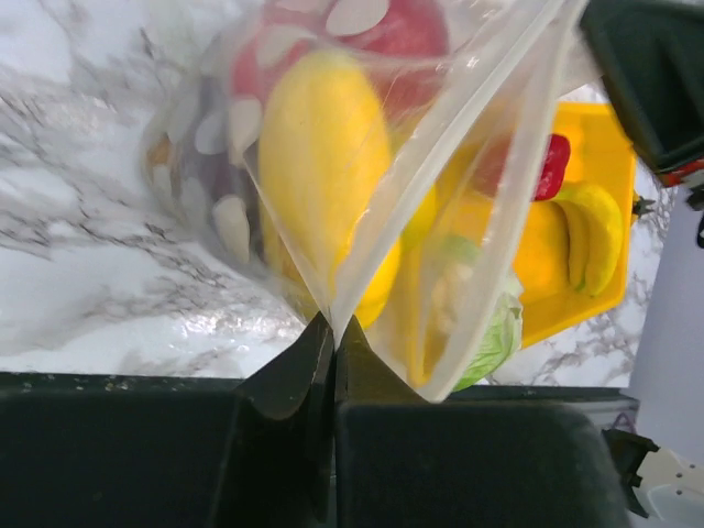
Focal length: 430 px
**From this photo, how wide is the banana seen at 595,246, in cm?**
I'd put it at 6.4 centimetres.

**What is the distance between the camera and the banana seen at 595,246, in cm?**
Its depth is about 53.1 centimetres.

